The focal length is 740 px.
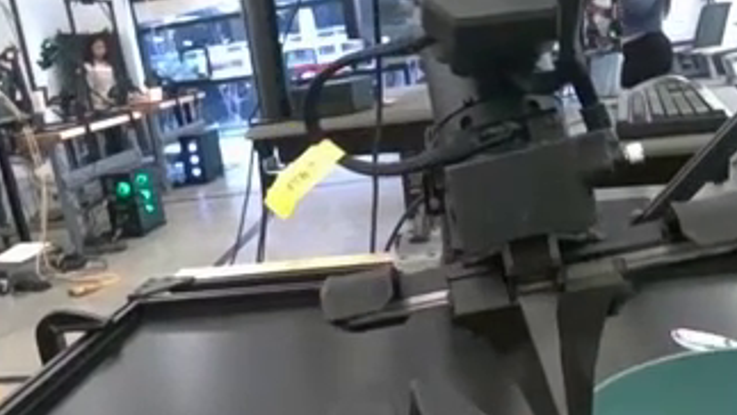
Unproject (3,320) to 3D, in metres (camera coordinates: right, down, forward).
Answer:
(-1.974, 0.608, 3.853)

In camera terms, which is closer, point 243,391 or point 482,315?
point 482,315

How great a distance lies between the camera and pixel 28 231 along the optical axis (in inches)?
199.32

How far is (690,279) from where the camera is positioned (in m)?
0.717

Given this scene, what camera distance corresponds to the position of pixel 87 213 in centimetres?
503.6

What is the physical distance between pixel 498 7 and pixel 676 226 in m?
0.118

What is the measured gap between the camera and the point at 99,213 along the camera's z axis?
5.087 metres

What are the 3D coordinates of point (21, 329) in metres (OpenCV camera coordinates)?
(-1.773, 0.622, 3.645)

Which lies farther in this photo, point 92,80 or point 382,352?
point 92,80

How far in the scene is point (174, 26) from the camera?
18.549ft

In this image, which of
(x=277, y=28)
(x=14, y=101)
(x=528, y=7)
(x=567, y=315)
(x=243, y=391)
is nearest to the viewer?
(x=528, y=7)

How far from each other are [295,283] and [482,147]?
21.80 inches

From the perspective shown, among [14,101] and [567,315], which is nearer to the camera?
[567,315]

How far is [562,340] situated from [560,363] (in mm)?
10

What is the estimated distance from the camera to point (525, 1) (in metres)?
0.264

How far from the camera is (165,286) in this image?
0.867m

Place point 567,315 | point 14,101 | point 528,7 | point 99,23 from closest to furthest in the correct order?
point 528,7 < point 567,315 < point 14,101 < point 99,23

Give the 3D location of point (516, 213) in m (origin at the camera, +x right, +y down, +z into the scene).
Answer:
(0.053, 0.003, 0.269)

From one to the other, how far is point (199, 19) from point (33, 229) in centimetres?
198.2

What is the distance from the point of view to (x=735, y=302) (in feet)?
2.133

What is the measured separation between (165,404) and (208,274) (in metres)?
0.309

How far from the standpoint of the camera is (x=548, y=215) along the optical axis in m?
0.267

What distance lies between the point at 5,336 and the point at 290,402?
3.547 metres
